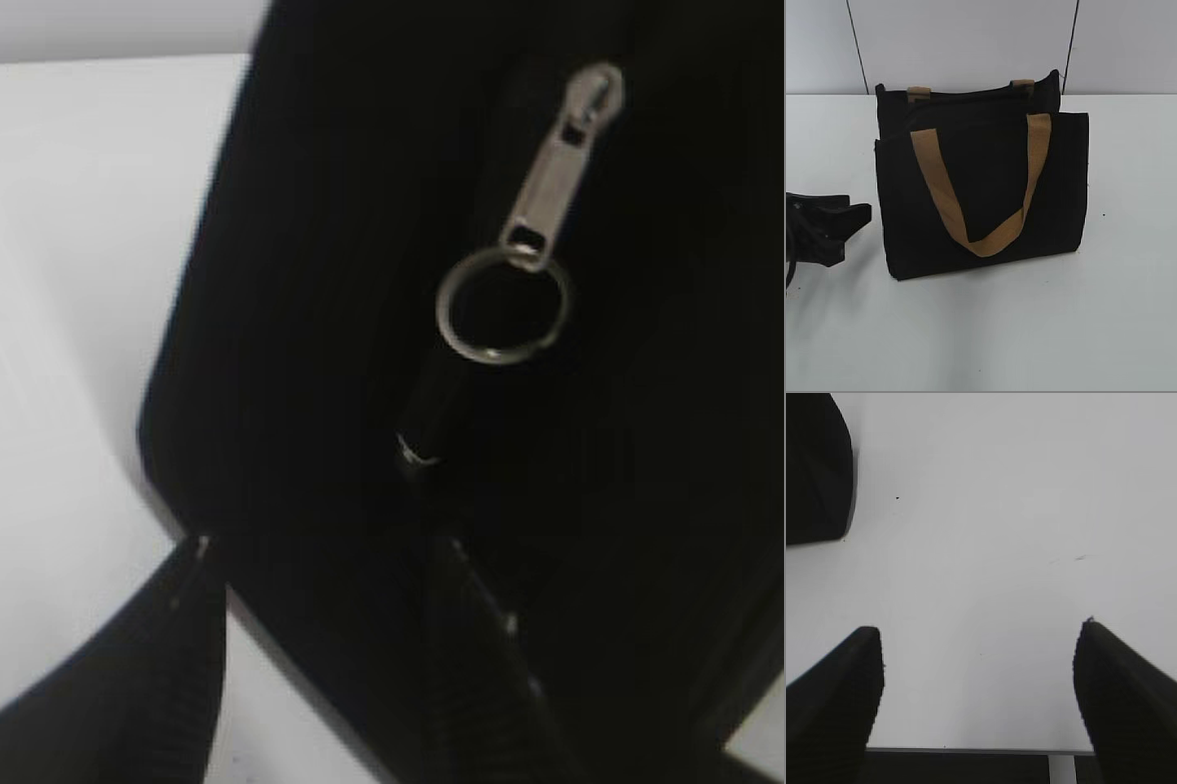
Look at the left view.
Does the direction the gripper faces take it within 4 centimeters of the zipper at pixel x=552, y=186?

no

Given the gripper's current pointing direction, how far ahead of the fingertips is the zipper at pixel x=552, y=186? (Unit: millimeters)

37 millimeters

